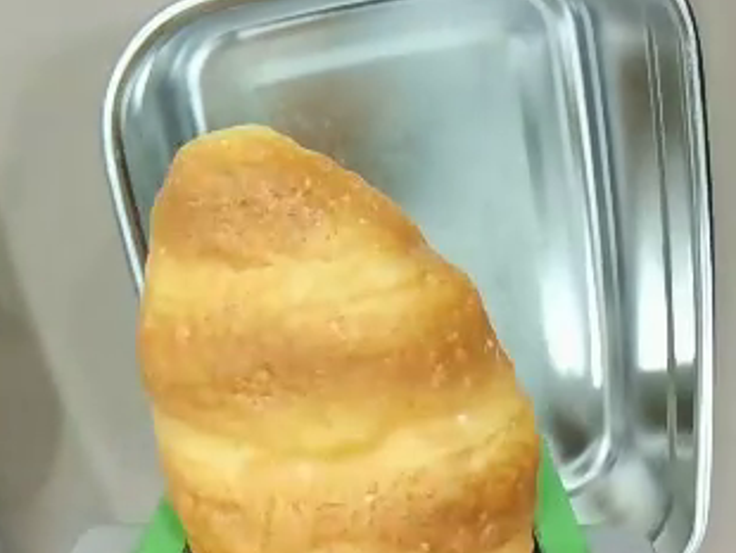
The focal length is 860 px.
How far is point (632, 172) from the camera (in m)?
0.212
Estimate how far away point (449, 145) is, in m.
0.235
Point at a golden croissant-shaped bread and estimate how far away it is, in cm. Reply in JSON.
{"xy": [328, 421], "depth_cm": 9.8}
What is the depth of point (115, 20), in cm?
21.6
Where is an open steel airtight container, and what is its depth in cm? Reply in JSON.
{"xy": [601, 160], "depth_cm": 22.5}
